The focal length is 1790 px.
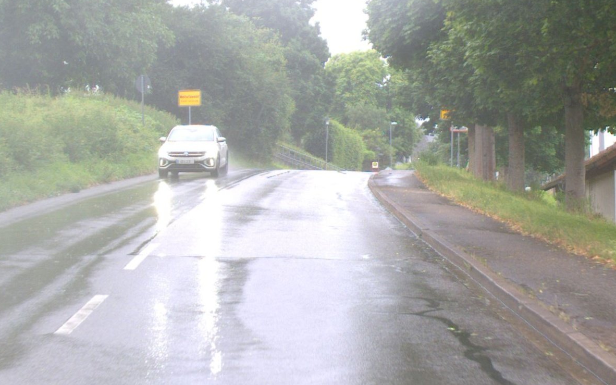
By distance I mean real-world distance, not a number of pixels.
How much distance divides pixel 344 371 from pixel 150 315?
3.47m

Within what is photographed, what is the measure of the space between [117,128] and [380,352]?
40334 mm

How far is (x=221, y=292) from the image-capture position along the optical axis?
72.9 meters

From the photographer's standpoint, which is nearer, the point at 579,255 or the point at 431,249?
the point at 579,255

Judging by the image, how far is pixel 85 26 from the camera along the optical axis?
71.2 metres

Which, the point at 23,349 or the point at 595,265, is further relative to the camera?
the point at 595,265

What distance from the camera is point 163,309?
1500 cm

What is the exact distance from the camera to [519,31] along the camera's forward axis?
91.1 feet

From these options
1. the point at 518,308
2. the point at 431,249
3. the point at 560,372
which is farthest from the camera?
the point at 431,249

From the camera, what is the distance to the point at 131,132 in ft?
173

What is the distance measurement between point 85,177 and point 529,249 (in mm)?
21237

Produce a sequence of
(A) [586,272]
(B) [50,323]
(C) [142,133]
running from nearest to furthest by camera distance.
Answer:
(B) [50,323] < (A) [586,272] < (C) [142,133]

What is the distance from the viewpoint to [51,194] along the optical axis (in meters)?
36.1

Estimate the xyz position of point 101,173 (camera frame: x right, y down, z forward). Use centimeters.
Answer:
(-517, -48, 4472)

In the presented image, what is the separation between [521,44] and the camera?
2743 centimetres

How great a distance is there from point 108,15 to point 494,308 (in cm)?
5771

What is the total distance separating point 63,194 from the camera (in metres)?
37.3

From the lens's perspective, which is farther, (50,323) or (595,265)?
(595,265)

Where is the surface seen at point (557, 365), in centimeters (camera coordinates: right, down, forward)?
(169, 117, 1213)

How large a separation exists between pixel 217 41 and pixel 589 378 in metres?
67.7

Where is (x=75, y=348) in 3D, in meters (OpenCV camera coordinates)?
(-1.60, 1.07, 12.30)

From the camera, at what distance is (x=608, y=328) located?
13298mm

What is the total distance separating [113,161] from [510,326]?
34046 millimetres
